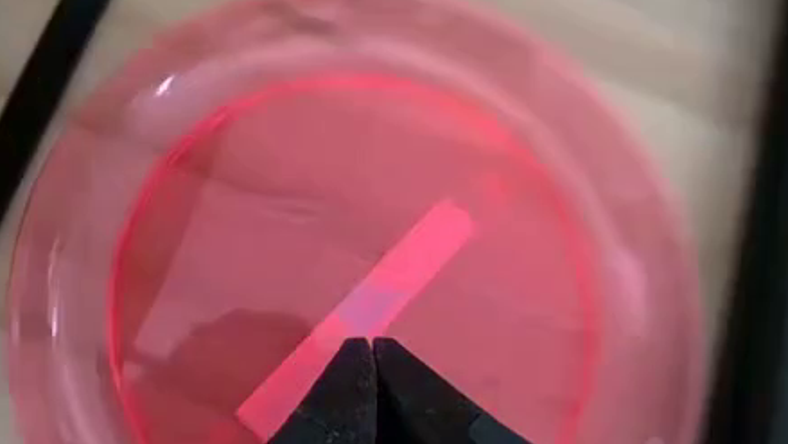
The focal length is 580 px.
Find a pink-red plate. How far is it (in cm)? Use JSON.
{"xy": [347, 168], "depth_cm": 15.6}
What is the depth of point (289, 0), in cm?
16.3
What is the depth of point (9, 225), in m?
0.15
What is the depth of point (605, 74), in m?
0.18
